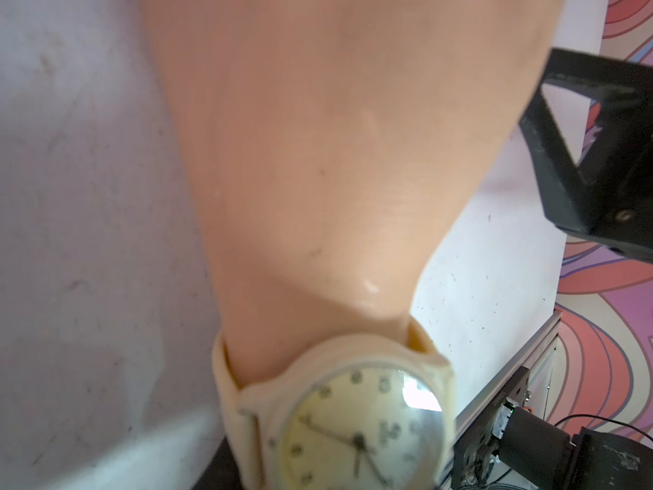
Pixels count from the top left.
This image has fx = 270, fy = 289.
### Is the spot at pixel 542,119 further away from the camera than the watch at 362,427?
yes

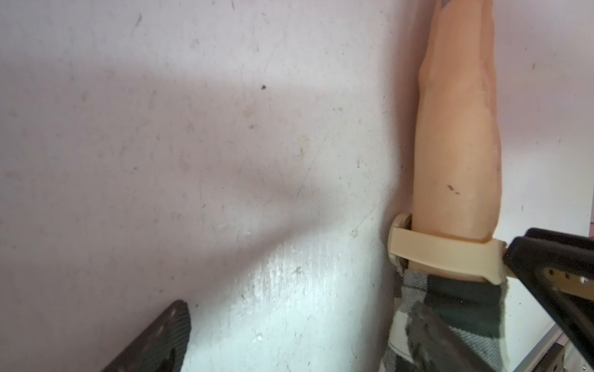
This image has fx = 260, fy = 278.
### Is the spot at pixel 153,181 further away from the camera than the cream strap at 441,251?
no

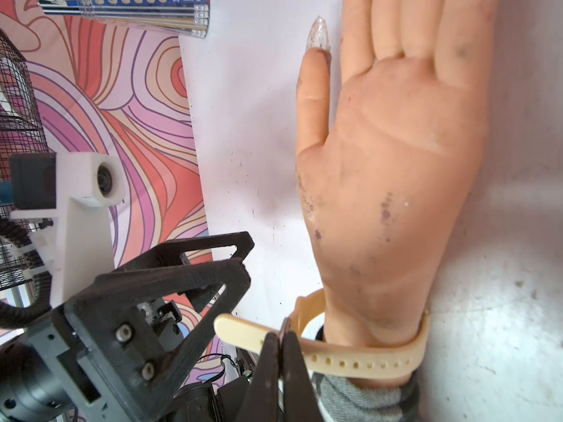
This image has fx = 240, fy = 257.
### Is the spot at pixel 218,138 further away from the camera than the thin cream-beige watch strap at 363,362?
yes

